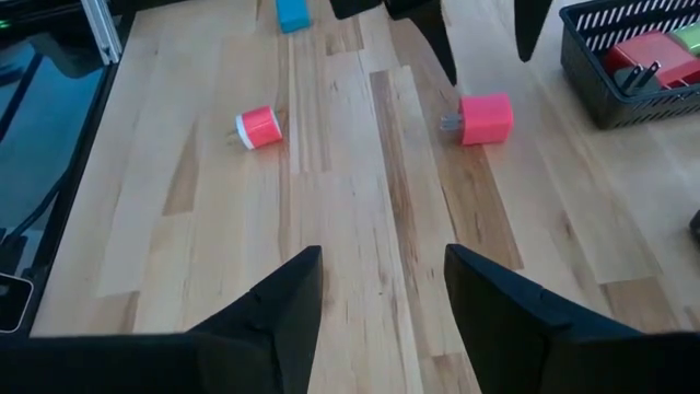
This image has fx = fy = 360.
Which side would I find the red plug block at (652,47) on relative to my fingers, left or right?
The red plug block at (652,47)? right.
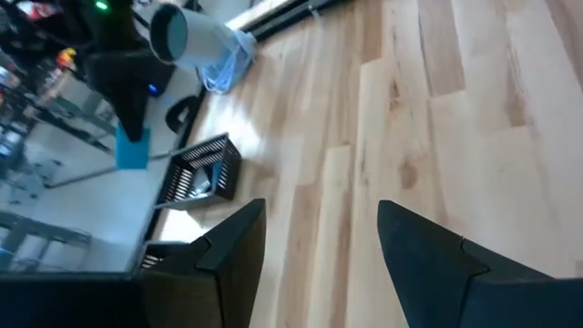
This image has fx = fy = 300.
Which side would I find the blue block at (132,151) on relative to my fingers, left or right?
The blue block at (132,151)? left.
